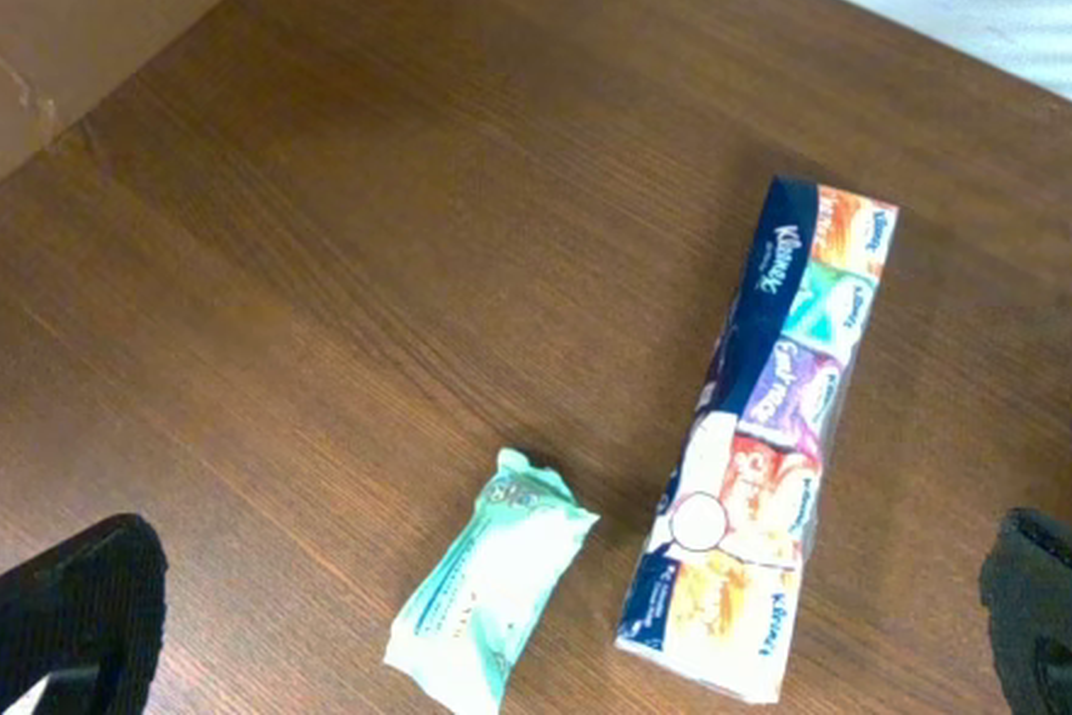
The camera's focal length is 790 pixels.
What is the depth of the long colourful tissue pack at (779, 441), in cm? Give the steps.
Real span ≈ 6.5 cm
Opposite edges: (694, 420), (827, 454)
Span in the image = √((827 - 694)² + (454 - 420)²) = 137 px
Distance from the camera = focal length · real span / span in the image = 790 · 6.5 / 137 = 37.5 cm
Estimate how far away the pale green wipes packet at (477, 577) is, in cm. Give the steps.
Real span ≈ 5.4 cm
Opposite edges: (443, 559), (540, 610)
Span in the image = √((540 - 443)² + (610 - 559)²) = 110 px
Distance from the camera = focal length · real span / span in the image = 790 · 5.4 / 110 = 38.8 cm
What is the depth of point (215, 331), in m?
0.481
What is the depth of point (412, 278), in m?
0.496
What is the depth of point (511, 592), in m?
0.381
